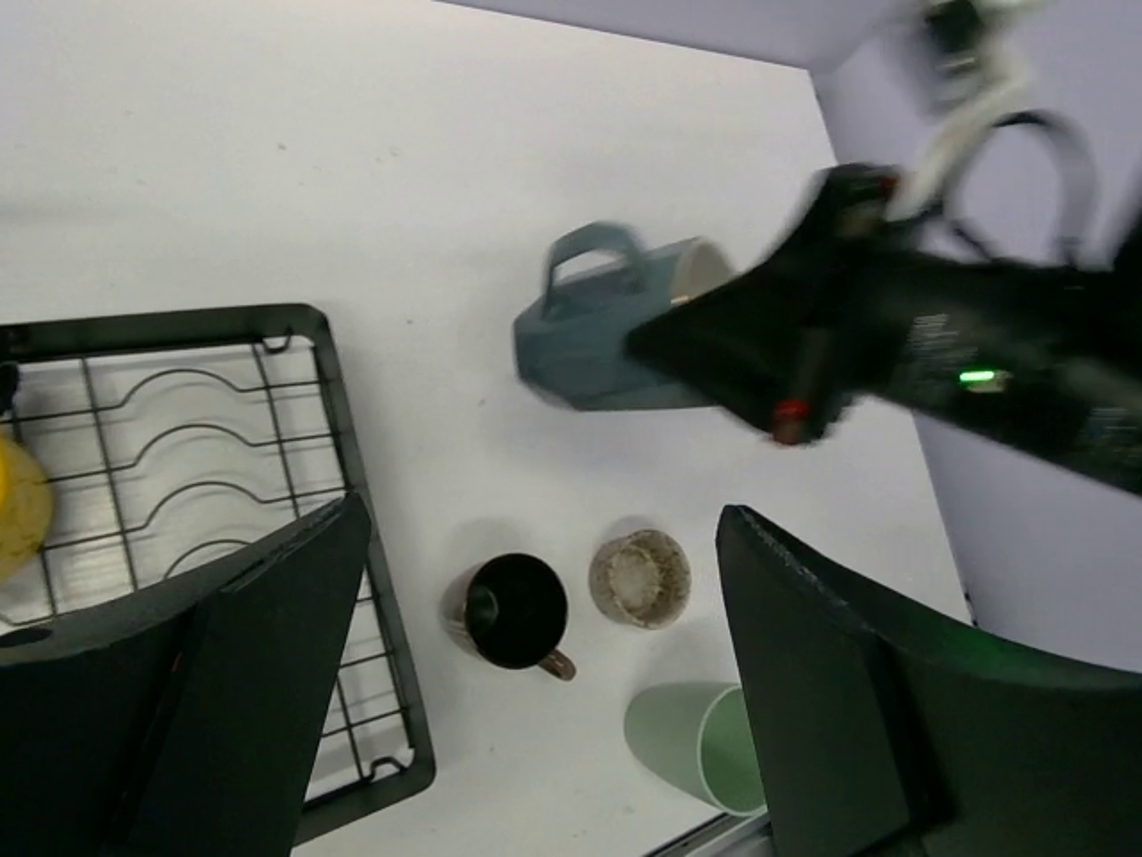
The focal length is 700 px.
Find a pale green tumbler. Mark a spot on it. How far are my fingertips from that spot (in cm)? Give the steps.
Where the fingertips would meet: at (540, 516), depth: about 14.9 cm
Pale green tumbler: at (687, 731), depth: about 44.1 cm
Ahead = object depth - fingertip depth = 44.1 - 14.9 = 29.2 cm
Right of the fingertips: about 8.2 cm
Down from the fingertips: about 17.1 cm
Straight-line distance = sqrt(ahead^2 + right^2 + down^2) = sqrt(29.2^2 + 8.2^2 + 17.1^2) = 34.8 cm
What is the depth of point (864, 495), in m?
0.701
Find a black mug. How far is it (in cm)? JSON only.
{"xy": [505, 611], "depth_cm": 46.7}
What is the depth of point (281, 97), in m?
0.502
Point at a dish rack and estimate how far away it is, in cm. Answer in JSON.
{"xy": [188, 432], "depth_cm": 42.1}
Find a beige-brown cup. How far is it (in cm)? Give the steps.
Position in the image: (639, 572)
Edge pixels: (589, 580), (689, 580)
Size in the image = 689 - 589 = 100 px
Actual size: about 7.7 cm
Depth = focal length * actual size / size in the image = 700 * 7.7 / 100 = 53.9 cm
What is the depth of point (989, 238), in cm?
71.4
